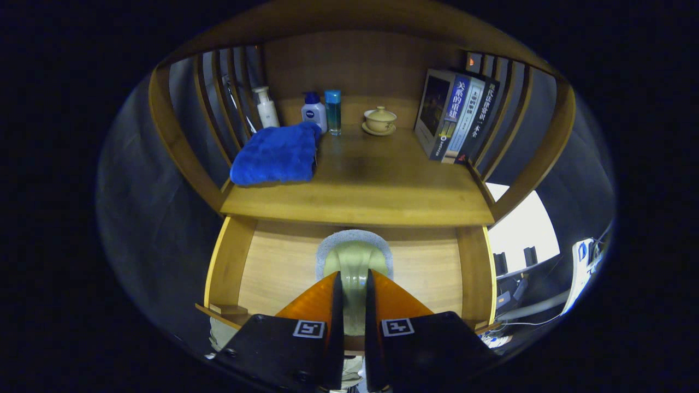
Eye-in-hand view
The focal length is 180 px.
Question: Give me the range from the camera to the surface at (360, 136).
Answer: The camera is 44.4 centimetres from the surface at (360, 136).

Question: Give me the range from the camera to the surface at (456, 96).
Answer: The camera is 23.2 centimetres from the surface at (456, 96).

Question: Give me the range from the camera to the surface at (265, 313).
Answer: The camera is 26.7 centimetres from the surface at (265, 313).

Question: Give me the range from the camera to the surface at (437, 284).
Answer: The camera is 31.7 centimetres from the surface at (437, 284).

